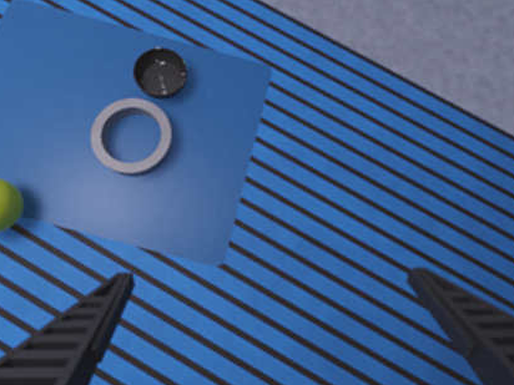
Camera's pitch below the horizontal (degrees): 77°
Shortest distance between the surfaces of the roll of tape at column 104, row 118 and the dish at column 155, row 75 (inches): 0.4in
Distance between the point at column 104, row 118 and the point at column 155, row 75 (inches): 3.9in
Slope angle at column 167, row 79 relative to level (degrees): 0°
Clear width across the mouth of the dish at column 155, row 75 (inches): 2.7in
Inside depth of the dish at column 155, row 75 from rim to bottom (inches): 0.9in
